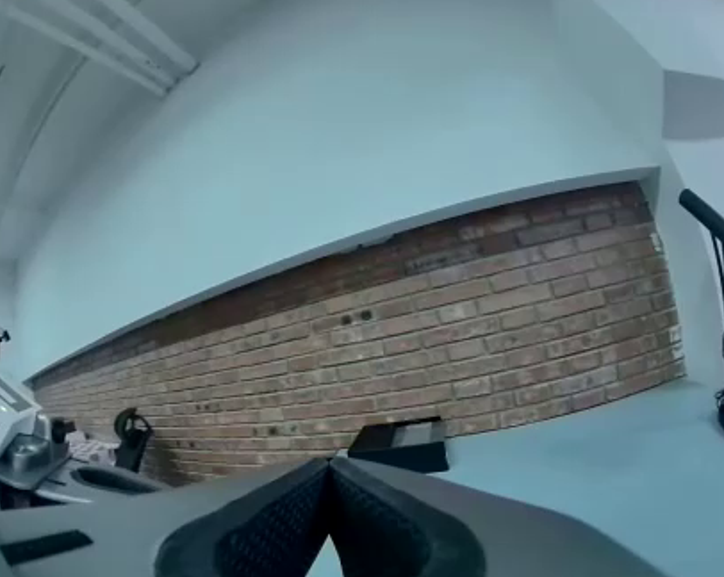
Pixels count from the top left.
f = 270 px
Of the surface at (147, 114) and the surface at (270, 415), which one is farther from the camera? The surface at (147, 114).
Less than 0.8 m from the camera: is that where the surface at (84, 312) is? No.
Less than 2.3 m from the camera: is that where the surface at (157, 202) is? Yes.
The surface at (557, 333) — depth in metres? Approx. 0.737 m.
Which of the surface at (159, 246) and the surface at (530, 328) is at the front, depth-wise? The surface at (530, 328).
